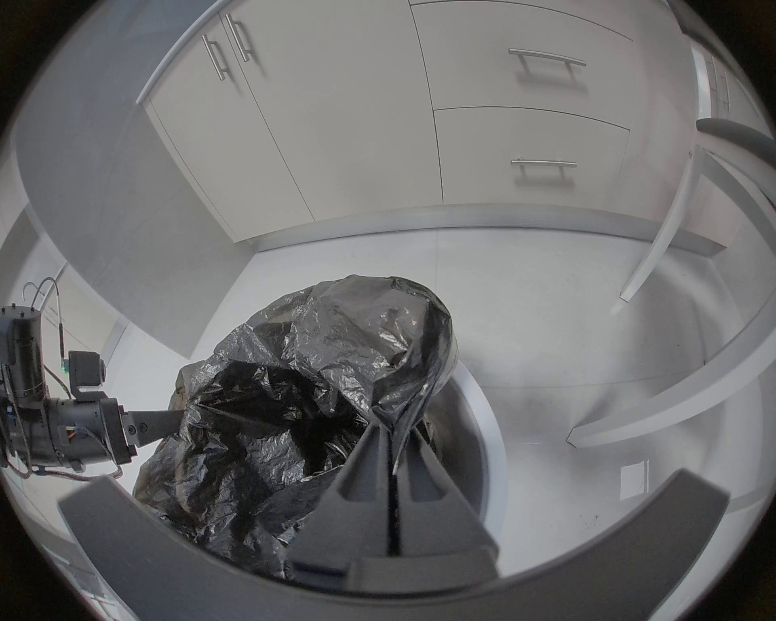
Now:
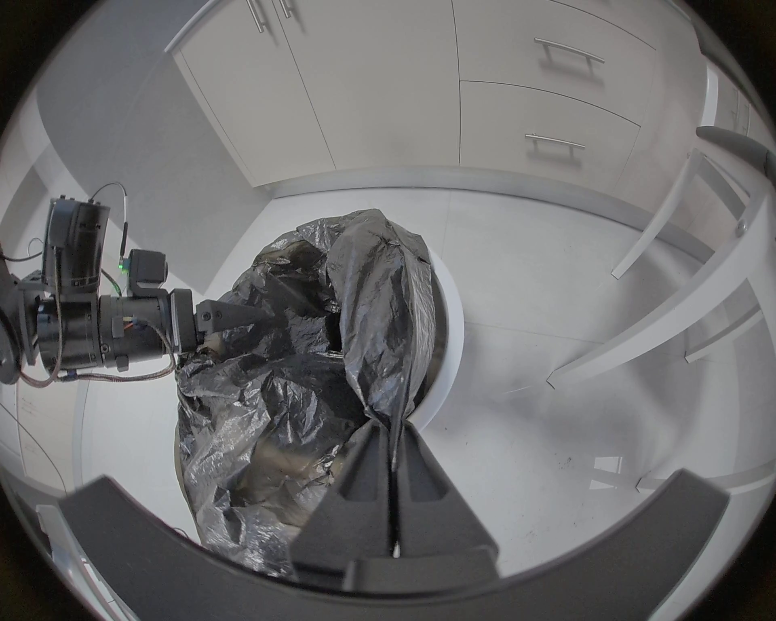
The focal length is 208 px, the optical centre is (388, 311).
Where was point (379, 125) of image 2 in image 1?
[353, 169]
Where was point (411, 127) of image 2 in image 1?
[386, 168]
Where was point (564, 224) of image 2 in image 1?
[562, 250]
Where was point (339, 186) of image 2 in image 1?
[321, 237]
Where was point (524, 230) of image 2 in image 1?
[520, 264]
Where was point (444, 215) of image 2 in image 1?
[433, 259]
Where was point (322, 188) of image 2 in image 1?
[304, 239]
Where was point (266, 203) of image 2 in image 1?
[249, 258]
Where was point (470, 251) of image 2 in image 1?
[465, 299]
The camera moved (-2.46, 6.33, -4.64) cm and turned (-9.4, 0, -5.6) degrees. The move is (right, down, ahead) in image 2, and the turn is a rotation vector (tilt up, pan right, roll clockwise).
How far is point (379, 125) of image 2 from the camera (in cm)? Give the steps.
Same point in image 1: (353, 169)
Lens distortion: too large to triangulate
Estimated depth ≈ 42.9 cm
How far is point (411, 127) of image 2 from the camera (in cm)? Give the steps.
Same point in image 1: (386, 168)
Lens distortion: too large to triangulate
Estimated depth ≈ 41.8 cm
